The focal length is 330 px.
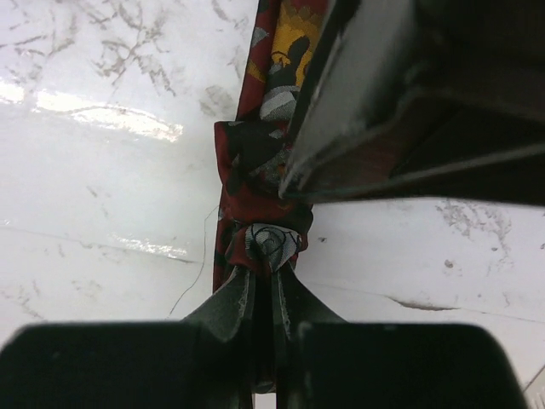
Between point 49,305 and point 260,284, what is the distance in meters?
0.134

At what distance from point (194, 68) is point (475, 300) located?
0.208 metres

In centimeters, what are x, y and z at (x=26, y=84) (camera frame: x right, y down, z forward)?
(-9.3, -4.6, 12.6)

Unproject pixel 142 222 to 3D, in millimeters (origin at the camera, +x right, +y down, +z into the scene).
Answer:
(-60, 8, 156)

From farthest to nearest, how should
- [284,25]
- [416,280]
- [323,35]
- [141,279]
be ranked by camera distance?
[416,280]
[141,279]
[284,25]
[323,35]

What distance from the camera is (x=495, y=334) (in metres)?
0.223

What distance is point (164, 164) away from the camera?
146 mm

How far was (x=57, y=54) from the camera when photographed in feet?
0.406

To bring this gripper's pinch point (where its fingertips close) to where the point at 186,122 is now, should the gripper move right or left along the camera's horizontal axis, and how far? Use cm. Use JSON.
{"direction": "left", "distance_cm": 3.4}

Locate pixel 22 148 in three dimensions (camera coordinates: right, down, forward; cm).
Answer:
(-10.2, -2.3, 13.6)

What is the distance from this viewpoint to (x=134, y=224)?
15.6 cm

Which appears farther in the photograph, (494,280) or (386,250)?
(494,280)

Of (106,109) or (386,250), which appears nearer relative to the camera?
(106,109)

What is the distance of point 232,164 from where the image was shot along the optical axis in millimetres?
132

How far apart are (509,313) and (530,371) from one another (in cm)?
7.1

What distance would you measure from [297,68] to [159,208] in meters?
0.086

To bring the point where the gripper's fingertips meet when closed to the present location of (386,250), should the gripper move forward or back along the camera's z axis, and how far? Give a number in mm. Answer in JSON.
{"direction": "forward", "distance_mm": 32}

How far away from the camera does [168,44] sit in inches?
5.00

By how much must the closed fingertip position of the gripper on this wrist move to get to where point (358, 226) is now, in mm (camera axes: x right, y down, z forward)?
(47, -10, 23)

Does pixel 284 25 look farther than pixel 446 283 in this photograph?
No

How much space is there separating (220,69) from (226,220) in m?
0.061

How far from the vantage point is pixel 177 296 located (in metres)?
0.176

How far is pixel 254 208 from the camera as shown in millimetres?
130

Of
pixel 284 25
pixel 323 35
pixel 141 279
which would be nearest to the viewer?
pixel 323 35

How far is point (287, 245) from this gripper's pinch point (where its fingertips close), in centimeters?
2.3

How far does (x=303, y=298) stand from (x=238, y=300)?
17 mm

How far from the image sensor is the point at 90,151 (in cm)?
14.0
